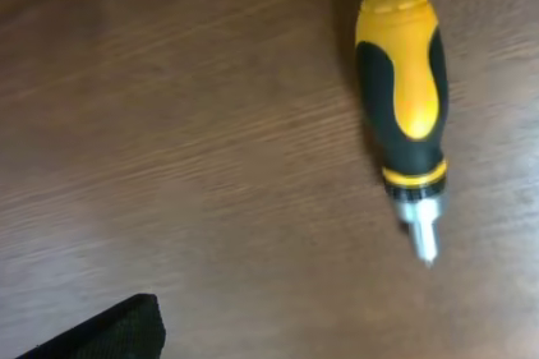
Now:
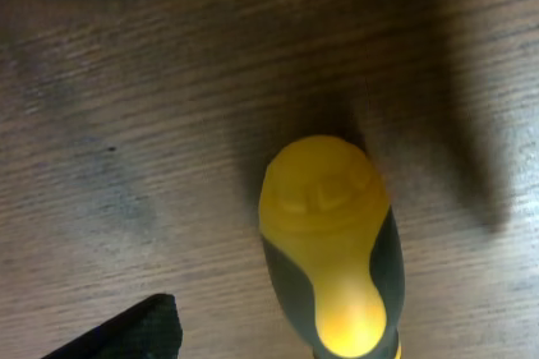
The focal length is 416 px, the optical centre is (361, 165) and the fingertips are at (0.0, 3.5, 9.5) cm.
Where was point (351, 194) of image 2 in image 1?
[418, 3]
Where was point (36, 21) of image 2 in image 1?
out of view
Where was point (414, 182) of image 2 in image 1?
[452, 31]
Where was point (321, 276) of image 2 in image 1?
[399, 57]
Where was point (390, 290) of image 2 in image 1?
[440, 82]
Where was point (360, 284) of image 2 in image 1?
[423, 67]
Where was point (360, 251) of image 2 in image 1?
[422, 40]
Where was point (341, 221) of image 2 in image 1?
[412, 16]
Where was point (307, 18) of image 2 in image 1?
out of view
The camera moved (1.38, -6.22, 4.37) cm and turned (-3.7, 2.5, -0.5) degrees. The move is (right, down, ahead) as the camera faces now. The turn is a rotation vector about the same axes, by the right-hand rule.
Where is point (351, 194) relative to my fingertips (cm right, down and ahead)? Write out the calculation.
Match in image 1: (418, 3)
Lens distortion: small
With the camera's turn undone = (418, 3) rotated by (3.7, -2.5, 0.5) degrees = (402, -27)
Parallax in y = -27 - 194 = -221 px
Pixels from centre = -27 - 165 = -192 px
Depth = (focal length × move down - pixels from centre × move ahead) / parallax = (416 × (-6.22) - (-192) × 4.37) / (-221) = (-2587.52 - (-839.04)) / (-221) = -1748.48 / (-221) = 7.9 cm
Right of the camera = (x - centre x) × depth / focal length = (351 - 361) × 7.9 / 416 = -0.2 cm
Down from the camera = (y - centre y) × depth / focal length = (194 - 165) × 7.9 / 416 = 0.6 cm
Offset = (right, down, depth) - fingertips = (-0.2, 0.6, 7.9) - (0.0, 3.5, 9.5) = (-0.2, -2.9, -1.6) cm
Would the fingertips close on that exact spot? no
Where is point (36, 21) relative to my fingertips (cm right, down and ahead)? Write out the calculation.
Match in image 1: out of view, so can't triangulate
Estimated depth ≈ 8.6 cm
Right of the camera = (x - centre x) × depth / focal length = (36 - 361) × 8.6 / 416 = -6.7 cm
Down from the camera = (y - centre y) × depth / focal length = (21 - 165) × 8.6 / 416 = -3.0 cm
Offset = (right, down, depth) - fingertips = (-6.7, -3.0, 8.6) - (0.0, 3.5, 9.5) = (-6.7, -6.5, -0.9) cm
Would the fingertips close on that exact spot? no
